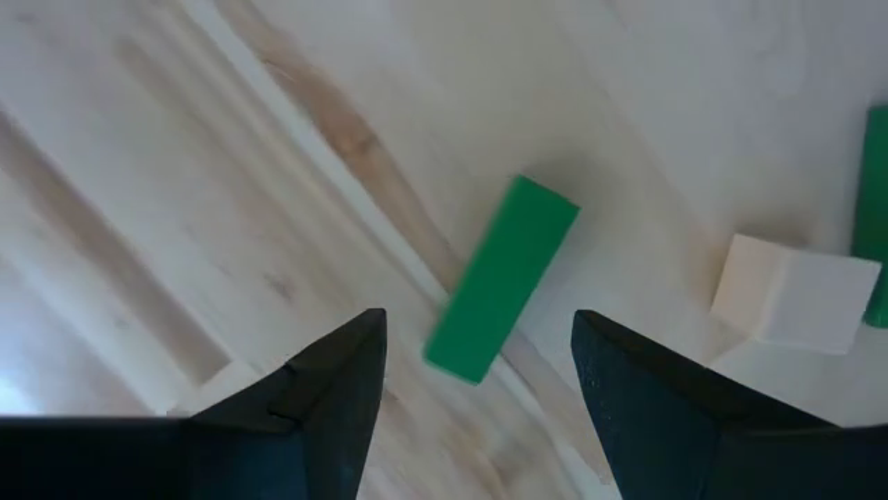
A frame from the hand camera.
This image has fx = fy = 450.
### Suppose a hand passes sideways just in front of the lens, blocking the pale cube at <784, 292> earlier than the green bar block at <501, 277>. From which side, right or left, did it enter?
right

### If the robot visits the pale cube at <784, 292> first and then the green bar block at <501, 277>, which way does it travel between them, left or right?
left

